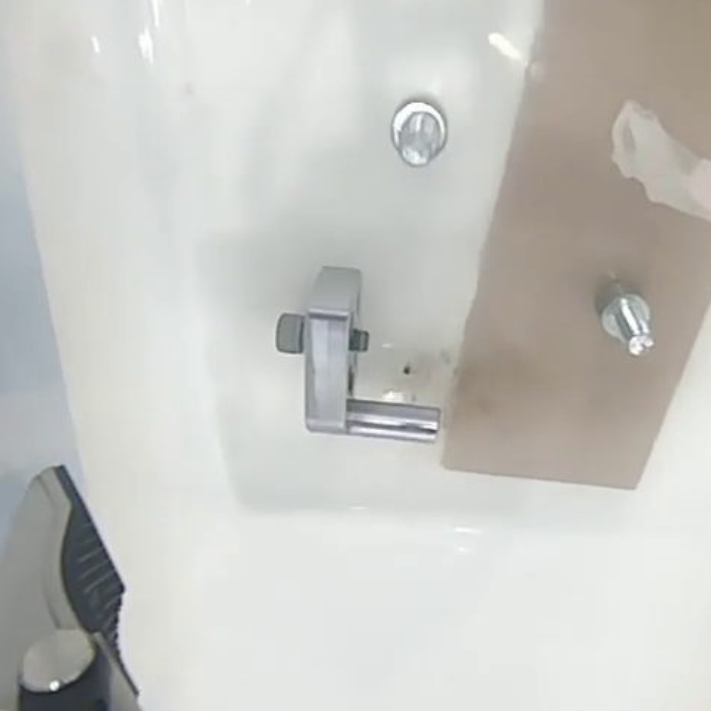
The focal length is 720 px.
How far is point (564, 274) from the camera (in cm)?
18.3
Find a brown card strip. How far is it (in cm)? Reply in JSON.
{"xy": [677, 46], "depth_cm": 15.3}
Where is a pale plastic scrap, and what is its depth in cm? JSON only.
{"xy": [681, 173], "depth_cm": 16.9}
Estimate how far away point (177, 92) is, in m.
0.154
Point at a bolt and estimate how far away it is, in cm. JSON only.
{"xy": [629, 316], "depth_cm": 18.4}
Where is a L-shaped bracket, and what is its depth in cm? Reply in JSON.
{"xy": [344, 375], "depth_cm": 18.4}
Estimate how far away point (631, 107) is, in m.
0.160
